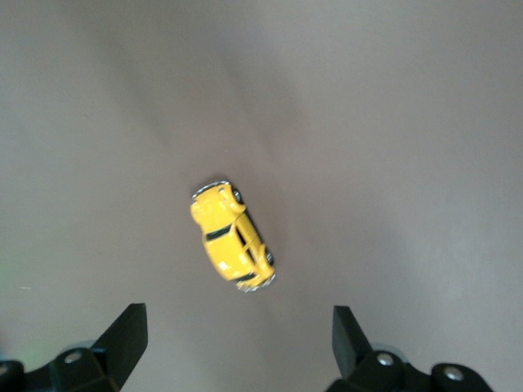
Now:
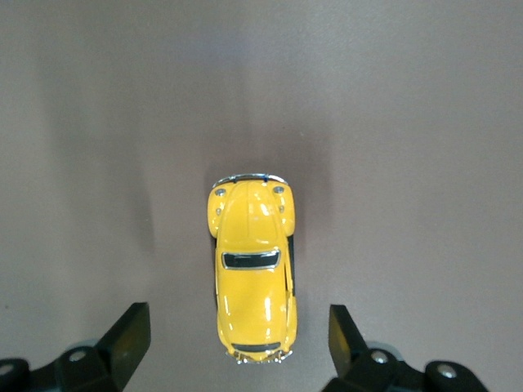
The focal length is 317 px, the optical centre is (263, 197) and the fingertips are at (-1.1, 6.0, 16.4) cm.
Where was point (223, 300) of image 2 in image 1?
[212, 257]
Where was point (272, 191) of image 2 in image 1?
[218, 192]
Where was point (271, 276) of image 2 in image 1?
[229, 238]
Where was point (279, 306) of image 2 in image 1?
[240, 254]
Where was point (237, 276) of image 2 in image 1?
[213, 243]
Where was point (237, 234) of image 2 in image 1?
[207, 223]
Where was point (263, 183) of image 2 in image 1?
[213, 189]
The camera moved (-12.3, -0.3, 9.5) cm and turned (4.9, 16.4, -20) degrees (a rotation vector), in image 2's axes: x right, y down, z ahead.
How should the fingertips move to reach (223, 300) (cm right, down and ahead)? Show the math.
Match in image 1: (212, 257)
Lens distortion: small
Corrected for the turn = (212, 257) rotated by (-4.9, -16.4, 20) degrees = (86, 252)
Disparity in x = 86 - 223 = -137 px
Pixels from centre = 86 - 263 = -177 px
Depth = (focal length · move right - pixels from centre · move ahead) / disparity = (317 · (-12.3) - (-177) · 9.5) / (-137) = (-3899.1 - (-1681.5)) / (-137) = -2217.6 / (-137) = 16.2 cm
Right of the camera = (x - centre x) · depth / focal length = (223 - 263) · 16.2 / 317 = -2.0 cm
Down from the camera = (y - centre y) · depth / focal length = (300 - 197) · 16.2 / 317 = 5.3 cm
From the fingertips = (right, down, depth) - fingertips = (-2.0, 5.3, 16.2) - (-1.1, 6.0, 16.4) = (-0.9, -0.7, -0.2) cm
Between the fingers? yes
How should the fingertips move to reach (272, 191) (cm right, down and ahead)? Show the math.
Match in image 1: (218, 192)
Lens distortion: small
Corrected for the turn = (218, 192) rotated by (-4.9, -16.4, 20) degrees = (121, 186)
Disparity in x = 121 - 272 = -151 px
Pixels from centre = 121 - 263 = -142 px
Depth = (focal length · move right - pixels from centre · move ahead) / disparity = (317 · (-12.3) - (-142) · 9.5) / (-151) = (-3899.1 - (-1349)) / (-151) = -2550.1 / (-151) = 16.9 cm
Right of the camera = (x - centre x) · depth / focal length = (272 - 263) · 16.9 / 317 = 0.5 cm
Down from the camera = (y - centre y) · depth / focal length = (191 - 197) · 16.9 / 317 = -0.3 cm
From the fingertips = (right, down, depth) - fingertips = (0.5, -0.3, 16.9) - (-1.1, 6.0, 16.4) = (1.6, -6.3, 0.5) cm
Between the fingers? no
